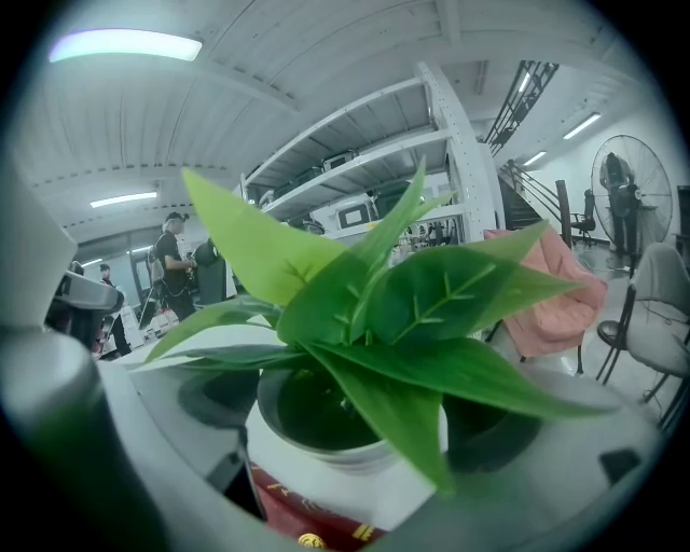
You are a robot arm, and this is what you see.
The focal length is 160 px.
Could you estimate how far the surface at x=312, y=228 is from the camera? Answer: About 148.2 cm from the camera.
Distance between the surface at x=428, y=168 and the surface at x=258, y=156 please Answer: I'd say 269.0 cm.
Tell me the distance between the camera and the surface at x=473, y=193. Answer: About 63.0 cm.
the depth at the surface at x=465, y=174? Answer: Looks like 62.6 cm.
Does the surface at x=219, y=146 sit beyond the 430 cm mark from the camera? Write 1 for yes and 0 for no. Answer: 0
In terms of depth, which comes first from the camera: the surface at x=258, y=156 or the surface at x=453, y=188? Answer: The surface at x=453, y=188, I think.
Length of the straight line joining the surface at x=453, y=188 and the surface at x=465, y=174? Answer: 56.5 cm or so.
Has the surface at x=428, y=168 got more than 50 cm of space between it and the camera? Write 1 for yes and 0 for no. Answer: 1
